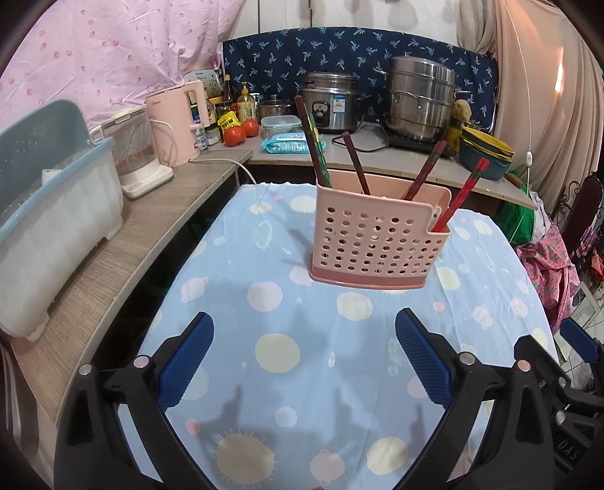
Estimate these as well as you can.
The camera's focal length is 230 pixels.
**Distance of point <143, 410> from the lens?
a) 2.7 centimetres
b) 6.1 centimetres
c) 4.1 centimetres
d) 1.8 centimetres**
c

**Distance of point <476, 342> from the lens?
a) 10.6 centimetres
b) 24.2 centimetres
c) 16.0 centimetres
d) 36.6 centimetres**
b

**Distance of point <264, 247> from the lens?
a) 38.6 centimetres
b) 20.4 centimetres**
a

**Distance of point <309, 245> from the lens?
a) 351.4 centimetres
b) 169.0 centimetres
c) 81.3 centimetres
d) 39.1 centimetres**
d

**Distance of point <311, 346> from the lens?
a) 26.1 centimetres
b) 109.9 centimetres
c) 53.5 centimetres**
a

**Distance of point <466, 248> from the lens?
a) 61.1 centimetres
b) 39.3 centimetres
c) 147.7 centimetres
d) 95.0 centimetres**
b

